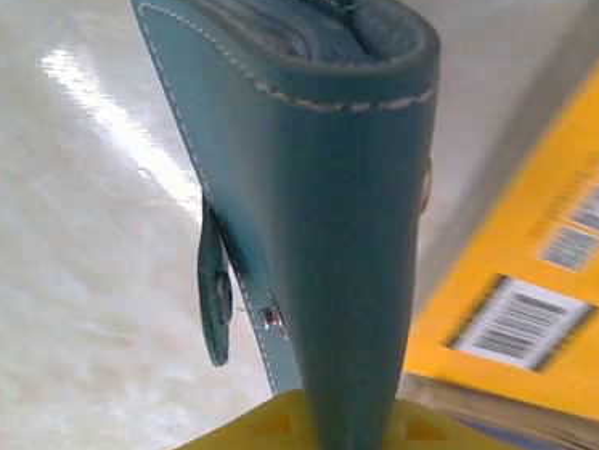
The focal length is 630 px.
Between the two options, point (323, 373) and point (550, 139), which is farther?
point (550, 139)

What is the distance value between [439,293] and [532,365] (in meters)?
0.05

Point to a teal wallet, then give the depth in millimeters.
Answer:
(326, 180), 61 millimeters

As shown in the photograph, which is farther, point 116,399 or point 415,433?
point 116,399

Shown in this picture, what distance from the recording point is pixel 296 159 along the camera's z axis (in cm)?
6.2

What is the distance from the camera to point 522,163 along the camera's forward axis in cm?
16.1

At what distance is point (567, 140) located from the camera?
6.09 inches

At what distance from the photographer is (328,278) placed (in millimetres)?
66

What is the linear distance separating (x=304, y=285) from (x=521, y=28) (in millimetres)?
115

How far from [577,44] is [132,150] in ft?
0.39

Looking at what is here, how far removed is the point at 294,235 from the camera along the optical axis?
66 mm

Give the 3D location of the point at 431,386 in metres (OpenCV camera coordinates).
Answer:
(0.046, 0.055, 0.217)

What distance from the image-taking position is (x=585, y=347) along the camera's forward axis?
0.667 feet

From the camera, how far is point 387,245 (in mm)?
65

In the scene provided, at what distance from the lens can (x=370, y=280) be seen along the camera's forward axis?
0.07 m

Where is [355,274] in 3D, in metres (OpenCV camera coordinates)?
(0.006, 0.005, 0.066)

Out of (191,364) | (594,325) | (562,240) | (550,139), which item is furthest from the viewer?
(191,364)

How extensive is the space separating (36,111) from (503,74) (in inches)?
4.82
